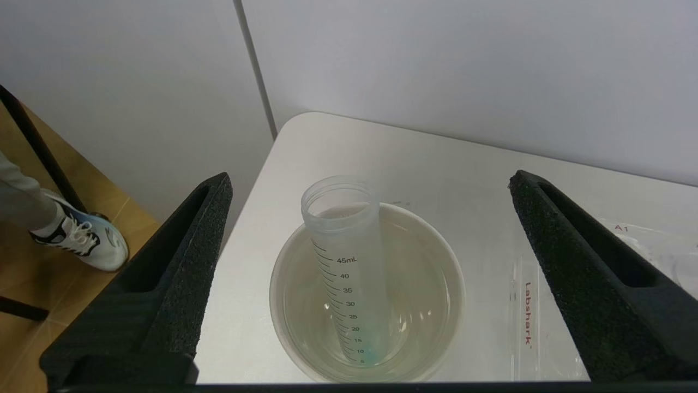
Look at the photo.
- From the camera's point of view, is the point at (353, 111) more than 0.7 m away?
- No.
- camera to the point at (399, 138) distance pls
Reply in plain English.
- From the viewpoint of this photo, the point at (399, 138) is 0.310 m away.
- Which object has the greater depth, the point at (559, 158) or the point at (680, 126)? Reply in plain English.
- Ranking the point at (559, 158) and the point at (680, 126) by depth, the farther comes out as the point at (559, 158).
